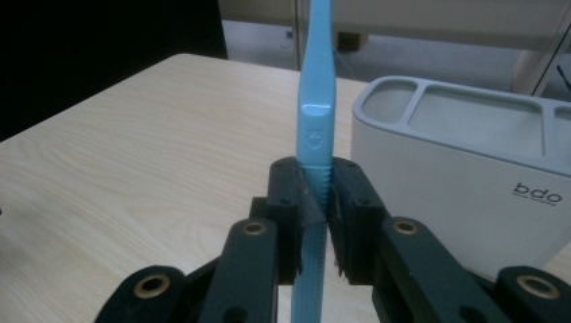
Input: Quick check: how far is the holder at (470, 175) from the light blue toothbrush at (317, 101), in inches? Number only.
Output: 5.4
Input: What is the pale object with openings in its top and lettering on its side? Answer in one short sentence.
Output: It is a holder with separate compartments, marked "bdo".
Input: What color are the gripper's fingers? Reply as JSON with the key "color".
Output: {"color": "black"}
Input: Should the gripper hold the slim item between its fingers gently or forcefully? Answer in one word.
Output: Gently
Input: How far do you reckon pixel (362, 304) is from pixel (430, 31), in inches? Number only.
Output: 58.4
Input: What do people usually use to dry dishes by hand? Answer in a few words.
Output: A dish towel
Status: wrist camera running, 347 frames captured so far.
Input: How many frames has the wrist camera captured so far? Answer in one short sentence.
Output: The wrist camera has captured 347 frames so far.
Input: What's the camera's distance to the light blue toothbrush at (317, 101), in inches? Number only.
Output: 3.0
